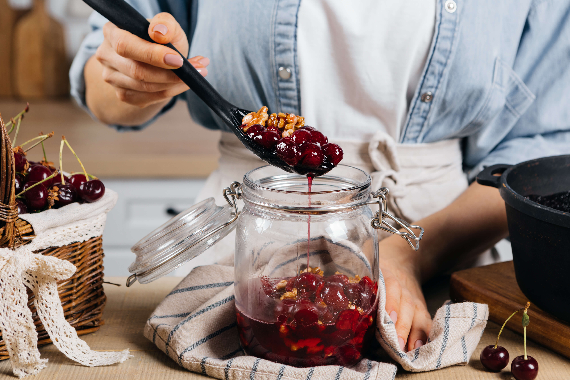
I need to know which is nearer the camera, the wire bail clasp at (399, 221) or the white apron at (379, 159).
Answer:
The closer one is the wire bail clasp.
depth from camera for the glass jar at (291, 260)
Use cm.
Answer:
That's 58.3 cm.
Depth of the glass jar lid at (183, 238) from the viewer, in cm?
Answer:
That's 57.4 cm.
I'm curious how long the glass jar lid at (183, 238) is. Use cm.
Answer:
Roughly 11.2 cm at its longest.
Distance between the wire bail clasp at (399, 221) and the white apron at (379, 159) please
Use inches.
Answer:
Approximately 9.0 in.
